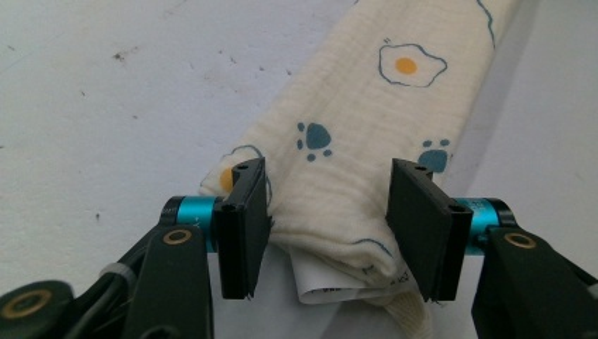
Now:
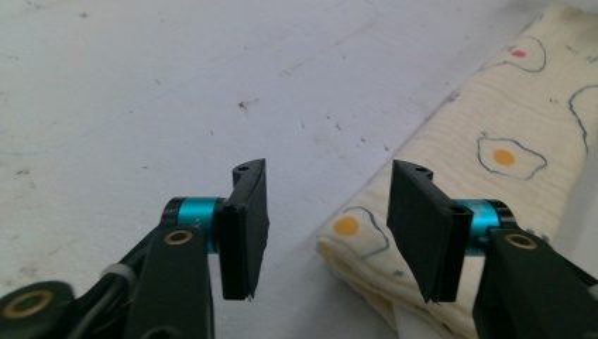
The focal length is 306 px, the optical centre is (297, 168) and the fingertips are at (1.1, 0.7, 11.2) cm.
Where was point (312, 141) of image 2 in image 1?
[202, 81]
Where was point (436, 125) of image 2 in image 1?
[337, 33]
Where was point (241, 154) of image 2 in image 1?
[121, 110]
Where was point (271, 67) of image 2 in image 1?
[151, 9]
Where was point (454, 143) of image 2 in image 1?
[355, 54]
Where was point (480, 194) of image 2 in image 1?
[382, 109]
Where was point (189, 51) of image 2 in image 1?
[50, 7]
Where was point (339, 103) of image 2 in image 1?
[232, 35]
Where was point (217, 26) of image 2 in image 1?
out of view
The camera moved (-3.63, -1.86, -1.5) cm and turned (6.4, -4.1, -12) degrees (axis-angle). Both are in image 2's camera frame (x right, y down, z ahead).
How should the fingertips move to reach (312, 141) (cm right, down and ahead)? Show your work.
In image 1: (202, 81)
Lens distortion: small
With the camera's turn undone = (202, 81) rotated by (-6.4, 4.1, 12) degrees = (243, 103)
Disparity in x = 243 - 312 = -69 px
Pixels from centre = 243 - 297 = -54 px
Depth = (focal length * move right - pixels from centre * move ahead) / disparity = (306 * (-3.63) - (-54) * (-1.5)) / (-69) = (-1110.78 - 81) / (-69) = -1191.78 / (-69) = 17.3 cm
Right of the camera = (x - centre x) * depth / focal length = (312 - 297) * 17.3 / 306 = 0.8 cm
Down from the camera = (y - centre y) * depth / focal length = (141 - 168) * 17.3 / 306 = -1.5 cm
From the fingertips = (right, down, depth) - fingertips = (0.8, -1.5, 17.3) - (1.1, 0.7, 11.2) = (-0.3, -2.2, 6.1) cm
Between the fingers? no
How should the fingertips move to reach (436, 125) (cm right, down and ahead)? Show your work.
In image 1: (337, 33)
Lens distortion: small
With the camera's turn undone = (337, 33) rotated by (-6.4, 4.1, 12) degrees = (380, 83)
Disparity in x = 380 - 436 = -56 px
Pixels from centre = 380 - 297 = 83 px
Depth = (focal length * move right - pixels from centre * move ahead) / disparity = (306 * (-3.63) - 83 * (-1.5)) / (-56) = (-1110.78 - (-124.5)) / (-56) = -986.28 / (-56) = 17.6 cm
Right of the camera = (x - centre x) * depth / focal length = (436 - 297) * 17.6 / 306 = 8.0 cm
Down from the camera = (y - centre y) * depth / focal length = (125 - 168) * 17.6 / 306 = -2.5 cm
From the fingertips = (right, down, depth) - fingertips = (8.0, -2.5, 17.6) - (1.1, 0.7, 11.2) = (6.9, -3.2, 6.4) cm
Between the fingers? no
